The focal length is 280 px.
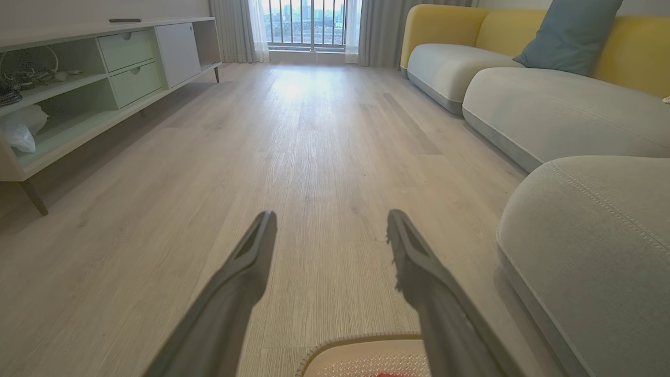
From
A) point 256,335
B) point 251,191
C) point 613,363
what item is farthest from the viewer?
point 251,191

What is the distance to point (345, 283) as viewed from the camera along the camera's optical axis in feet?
2.323

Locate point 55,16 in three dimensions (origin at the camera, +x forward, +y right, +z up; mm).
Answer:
(1202, -1254, 771)

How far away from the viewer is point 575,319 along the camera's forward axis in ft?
1.467

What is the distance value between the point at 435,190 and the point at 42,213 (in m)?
1.338

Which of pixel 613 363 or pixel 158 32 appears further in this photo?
pixel 158 32

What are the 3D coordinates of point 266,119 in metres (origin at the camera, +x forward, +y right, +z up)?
(1.713, -0.414, 0.418)

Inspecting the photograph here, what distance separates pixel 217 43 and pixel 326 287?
230.3cm

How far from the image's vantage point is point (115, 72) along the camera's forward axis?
1.144 m

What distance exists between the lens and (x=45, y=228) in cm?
85.1

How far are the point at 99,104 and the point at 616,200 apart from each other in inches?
64.86

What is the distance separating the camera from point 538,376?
0.521 m

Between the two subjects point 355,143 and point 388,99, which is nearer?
point 355,143

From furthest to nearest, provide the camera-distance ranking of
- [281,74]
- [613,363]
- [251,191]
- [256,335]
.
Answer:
[281,74] → [251,191] → [256,335] → [613,363]

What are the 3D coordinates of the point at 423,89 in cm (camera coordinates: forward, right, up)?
(230.5, 72.5, 81.3)

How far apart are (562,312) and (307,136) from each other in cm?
125.5

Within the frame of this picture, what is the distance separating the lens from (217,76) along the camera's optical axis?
2.466 metres

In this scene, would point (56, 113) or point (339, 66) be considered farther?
point (339, 66)

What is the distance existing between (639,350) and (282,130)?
1493 millimetres

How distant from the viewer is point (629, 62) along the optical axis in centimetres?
123.6

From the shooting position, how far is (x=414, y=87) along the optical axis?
2.559 meters

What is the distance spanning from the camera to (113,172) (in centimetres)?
114.0

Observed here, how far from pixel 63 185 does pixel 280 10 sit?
3045 millimetres
